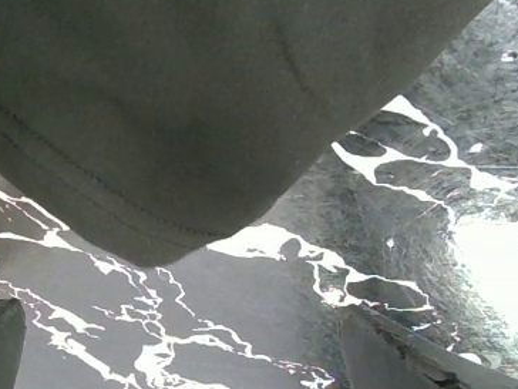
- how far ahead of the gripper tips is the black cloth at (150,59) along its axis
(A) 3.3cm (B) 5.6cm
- A
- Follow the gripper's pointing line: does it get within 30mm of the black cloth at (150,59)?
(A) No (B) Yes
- A
